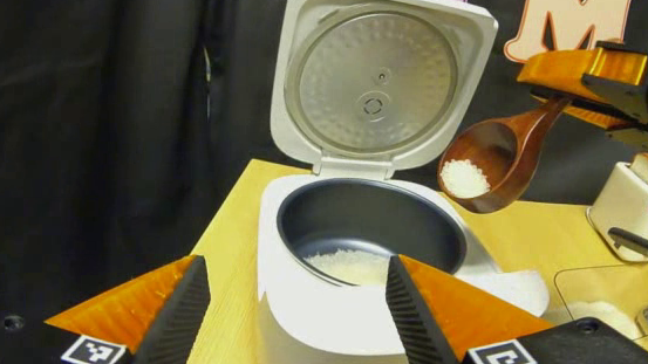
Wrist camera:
Input: i need the depth for the point at (611, 182)
Report lengths in centimetres.
Output: 60.4cm
Input: i need the depth for the point at (74, 267)
Report lengths in centimetres.
Output: 56.1cm
Input: i need the depth for the point at (335, 52)
Report lengths in centimetres.
Output: 34.4cm
